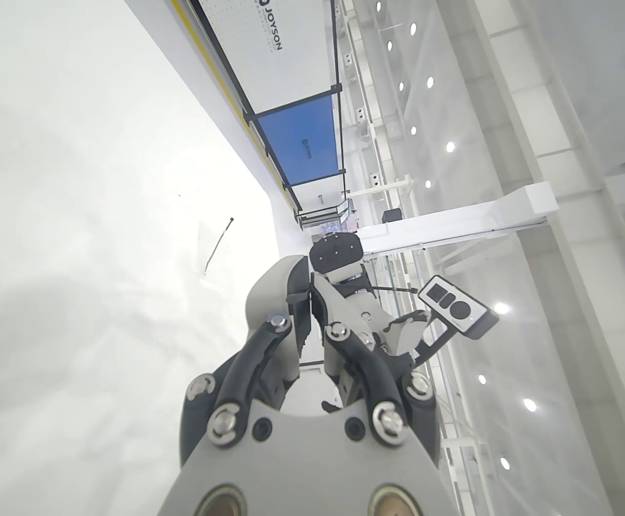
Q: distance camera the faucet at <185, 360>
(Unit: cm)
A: I can't tell, because I don't see any faucet.
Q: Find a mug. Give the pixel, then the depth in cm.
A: There isn't a mug in this view.
